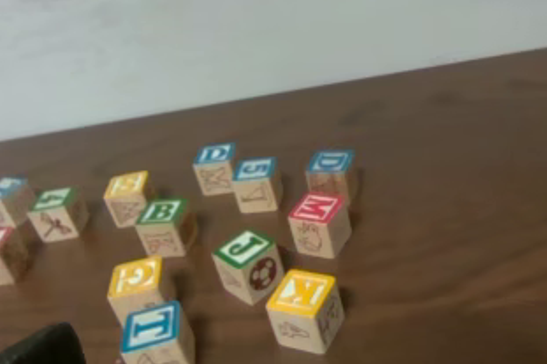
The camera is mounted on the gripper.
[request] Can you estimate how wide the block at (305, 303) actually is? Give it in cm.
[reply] About 4.3 cm
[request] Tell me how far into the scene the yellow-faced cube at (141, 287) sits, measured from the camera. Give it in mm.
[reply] About 332 mm
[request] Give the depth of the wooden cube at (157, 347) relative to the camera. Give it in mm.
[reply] About 293 mm
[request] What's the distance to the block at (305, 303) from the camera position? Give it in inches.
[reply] About 11.9 in
